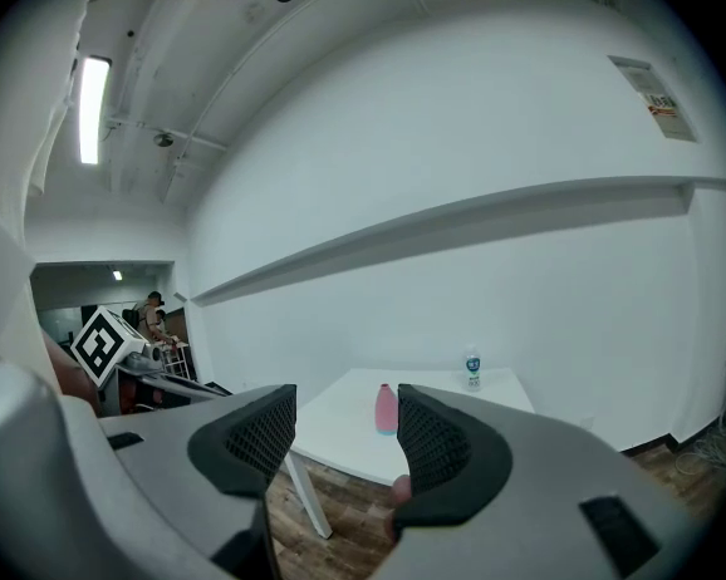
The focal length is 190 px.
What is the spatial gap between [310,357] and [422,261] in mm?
966

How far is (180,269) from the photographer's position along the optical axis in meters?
2.19

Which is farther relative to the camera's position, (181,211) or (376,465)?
(181,211)

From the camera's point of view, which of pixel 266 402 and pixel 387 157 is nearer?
pixel 266 402

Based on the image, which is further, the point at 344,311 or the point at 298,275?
the point at 298,275

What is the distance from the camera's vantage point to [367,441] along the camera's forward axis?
18.03 inches

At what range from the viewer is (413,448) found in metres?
0.07

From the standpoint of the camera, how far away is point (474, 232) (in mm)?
784

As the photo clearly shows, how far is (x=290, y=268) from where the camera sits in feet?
4.36

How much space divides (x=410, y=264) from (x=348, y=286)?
1.227 ft

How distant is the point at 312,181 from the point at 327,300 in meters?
0.73

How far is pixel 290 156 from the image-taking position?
1092 millimetres

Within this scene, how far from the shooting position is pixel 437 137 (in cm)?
68.5

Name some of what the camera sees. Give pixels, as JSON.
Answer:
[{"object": "tube light", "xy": [94, 107]}, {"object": "grey band", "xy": [450, 225]}, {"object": "doorway", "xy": [87, 295]}, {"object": "person", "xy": [152, 310]}, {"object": "posted notice", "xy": [651, 94]}]

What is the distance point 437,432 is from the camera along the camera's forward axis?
6.1 centimetres

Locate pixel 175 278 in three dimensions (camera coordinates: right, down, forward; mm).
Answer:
(-2842, -200, 2144)

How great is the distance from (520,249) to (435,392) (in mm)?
917

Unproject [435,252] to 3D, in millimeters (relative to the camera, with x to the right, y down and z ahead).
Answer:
(341, -174, 871)
